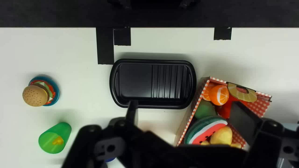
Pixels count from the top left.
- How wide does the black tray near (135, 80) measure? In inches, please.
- Roughly 6.0 in.
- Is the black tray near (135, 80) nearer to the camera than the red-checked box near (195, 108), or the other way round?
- The red-checked box.
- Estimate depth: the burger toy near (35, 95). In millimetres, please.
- Roughly 487 mm.
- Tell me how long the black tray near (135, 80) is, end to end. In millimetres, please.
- Roughly 260 mm.
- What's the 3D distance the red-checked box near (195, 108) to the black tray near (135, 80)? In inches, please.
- Roughly 7.9 in.
